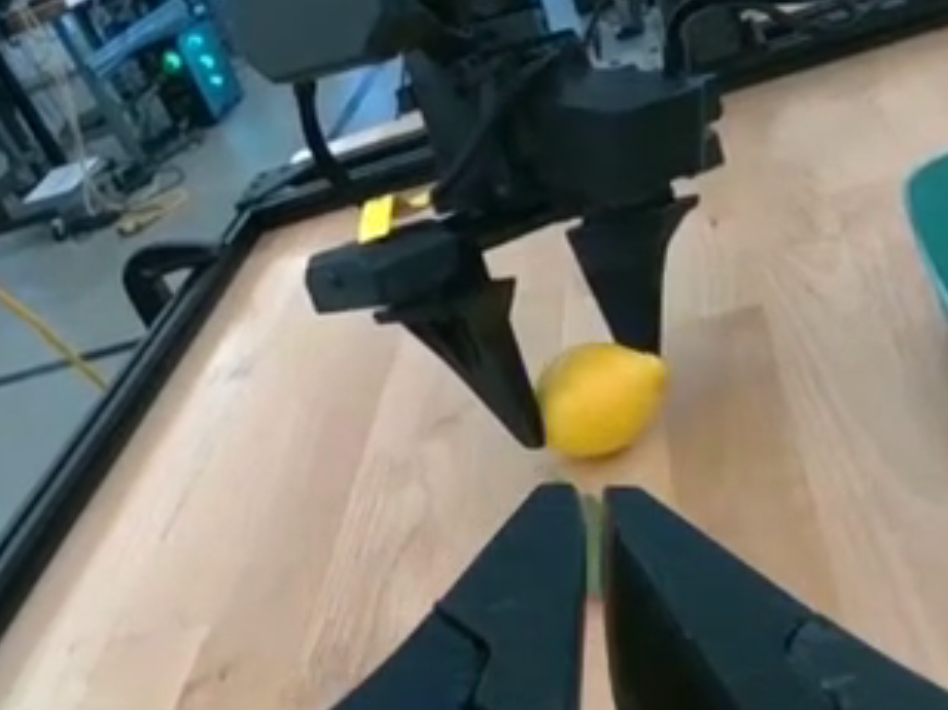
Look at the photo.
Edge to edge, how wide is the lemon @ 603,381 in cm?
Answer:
approx. 4.7 cm
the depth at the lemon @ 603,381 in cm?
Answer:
approx. 38.3 cm
